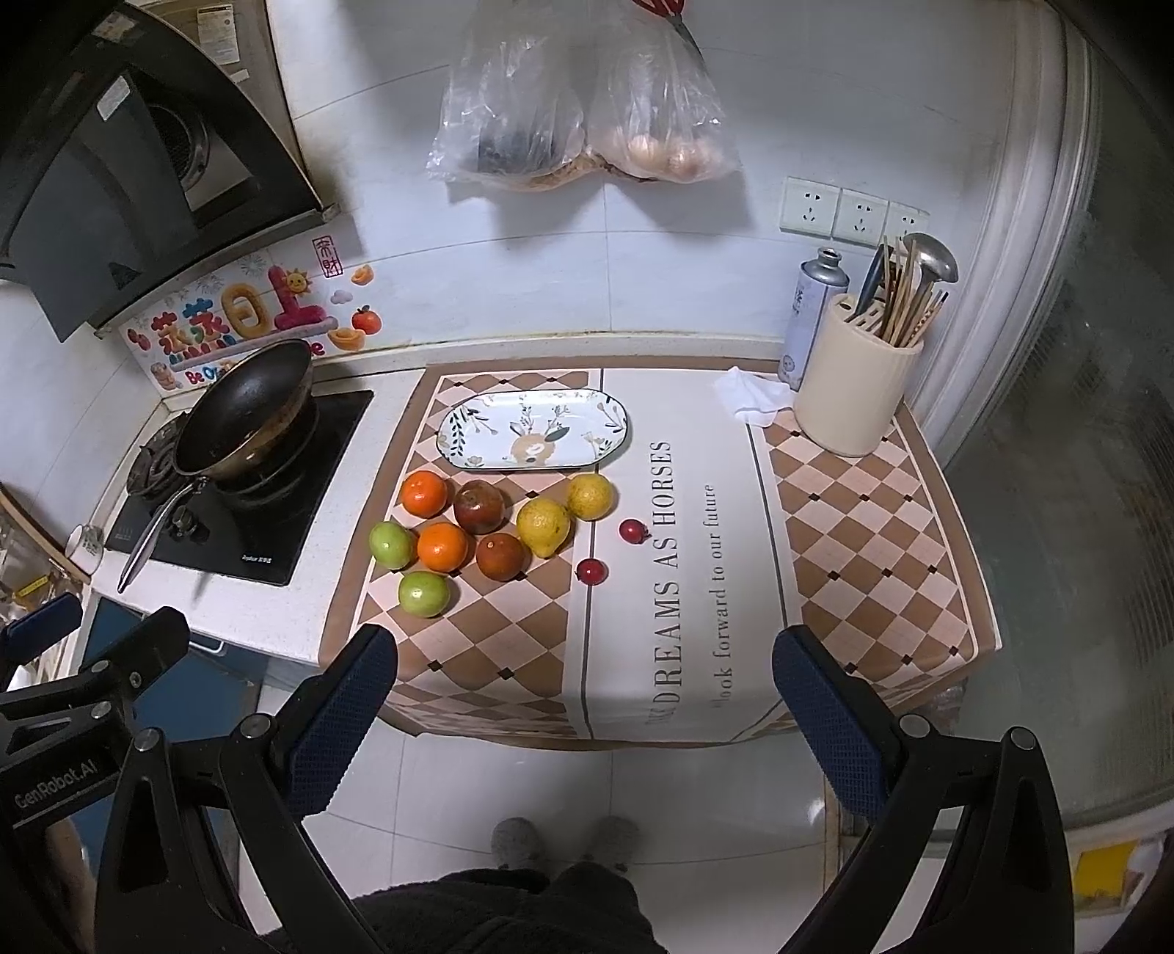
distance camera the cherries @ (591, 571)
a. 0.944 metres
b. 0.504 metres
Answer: b. 0.504 metres
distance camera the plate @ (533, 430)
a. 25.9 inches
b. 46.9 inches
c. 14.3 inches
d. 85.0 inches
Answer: a. 25.9 inches
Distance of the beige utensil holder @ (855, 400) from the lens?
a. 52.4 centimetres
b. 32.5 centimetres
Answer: a. 52.4 centimetres
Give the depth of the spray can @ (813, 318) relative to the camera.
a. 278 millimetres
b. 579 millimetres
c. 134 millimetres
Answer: b. 579 millimetres
